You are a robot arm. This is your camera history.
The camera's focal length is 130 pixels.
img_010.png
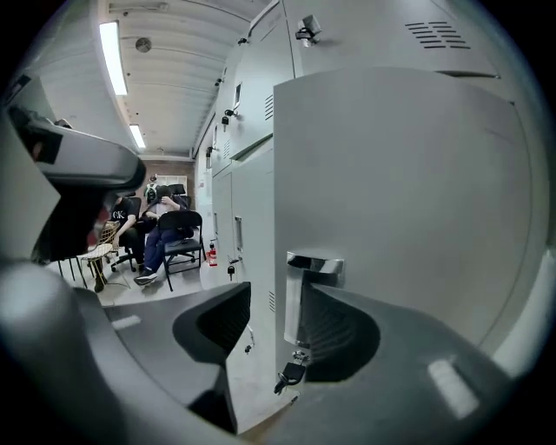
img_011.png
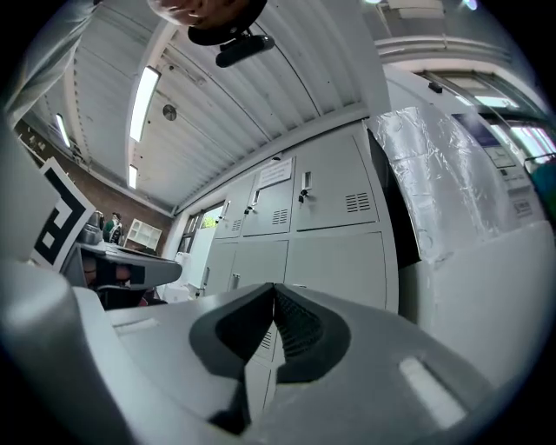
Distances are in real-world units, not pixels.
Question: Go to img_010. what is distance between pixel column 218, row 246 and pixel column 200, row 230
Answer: 85.7 cm or so.

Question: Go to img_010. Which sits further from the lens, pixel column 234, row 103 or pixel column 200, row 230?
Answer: Pixel column 200, row 230 is the farther one.

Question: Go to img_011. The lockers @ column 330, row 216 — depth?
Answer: Estimated at 39.4 cm.

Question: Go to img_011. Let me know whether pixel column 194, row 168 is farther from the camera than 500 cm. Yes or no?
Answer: No

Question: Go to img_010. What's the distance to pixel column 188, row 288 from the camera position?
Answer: Pixel column 188, row 288 sits about 108.6 cm away.

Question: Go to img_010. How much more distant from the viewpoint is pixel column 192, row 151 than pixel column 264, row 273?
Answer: Roughly 325.8 cm farther from the camera.

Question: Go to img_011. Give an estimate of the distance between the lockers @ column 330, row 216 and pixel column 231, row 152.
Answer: Straight line: 202.4 cm.

